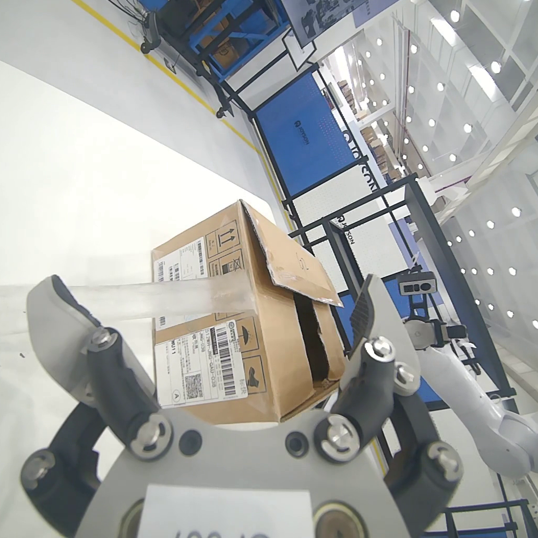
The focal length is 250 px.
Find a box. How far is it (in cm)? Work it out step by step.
Position in the image: (277, 359)
Opposite edges: (243, 202), (251, 422)
Size in the image = sqrt((251 - 243)**2 + (422 - 202)**2) = 220 px
Real size ~ 22.0 cm
Depth = focal length * real size / size in the image = 250 * 22.0 / 220 = 25.0 cm
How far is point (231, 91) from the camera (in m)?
3.178
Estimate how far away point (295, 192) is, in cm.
339.6
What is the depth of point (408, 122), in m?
4.732
